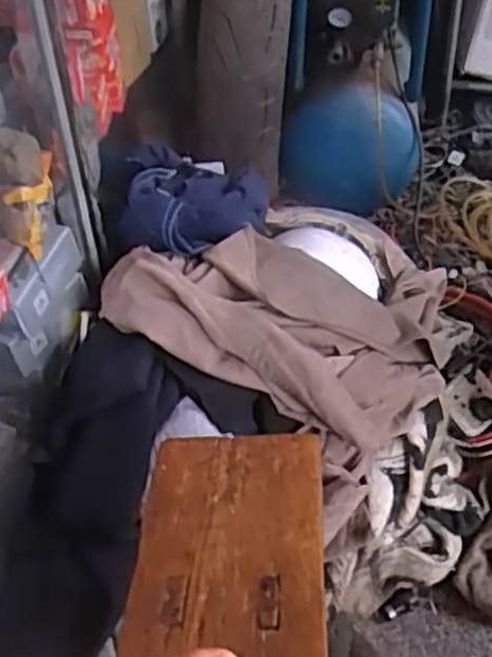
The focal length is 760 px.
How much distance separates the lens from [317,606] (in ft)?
1.865

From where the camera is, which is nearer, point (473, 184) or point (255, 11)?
point (255, 11)

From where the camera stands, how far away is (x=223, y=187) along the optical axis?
115.6cm

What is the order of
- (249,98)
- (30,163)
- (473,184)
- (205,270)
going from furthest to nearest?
(473,184), (249,98), (205,270), (30,163)

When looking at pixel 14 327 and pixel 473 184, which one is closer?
pixel 14 327

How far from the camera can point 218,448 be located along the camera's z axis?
2.248ft

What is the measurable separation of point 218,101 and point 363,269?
0.452 m

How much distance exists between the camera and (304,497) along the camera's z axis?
0.641 meters

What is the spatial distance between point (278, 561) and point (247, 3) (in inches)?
38.64

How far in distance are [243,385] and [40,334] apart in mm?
279

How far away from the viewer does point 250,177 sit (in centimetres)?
118.5

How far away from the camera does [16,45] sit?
3.189 feet

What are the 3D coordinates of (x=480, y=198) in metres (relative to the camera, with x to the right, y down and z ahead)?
(0.500, -0.278, 1.547)

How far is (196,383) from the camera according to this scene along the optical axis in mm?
906

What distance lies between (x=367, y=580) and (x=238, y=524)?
372mm

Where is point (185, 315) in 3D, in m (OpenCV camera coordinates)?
(-0.067, -0.017, 0.902)

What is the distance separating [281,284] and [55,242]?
27.5 centimetres

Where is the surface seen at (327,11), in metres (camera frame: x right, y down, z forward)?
(0.158, -0.615, 1.427)

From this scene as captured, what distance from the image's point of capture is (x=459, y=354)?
1151mm

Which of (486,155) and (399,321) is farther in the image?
(486,155)

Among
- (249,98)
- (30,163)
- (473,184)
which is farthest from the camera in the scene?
(473,184)

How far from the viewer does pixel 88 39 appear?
1067mm

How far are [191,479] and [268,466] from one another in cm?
6.5
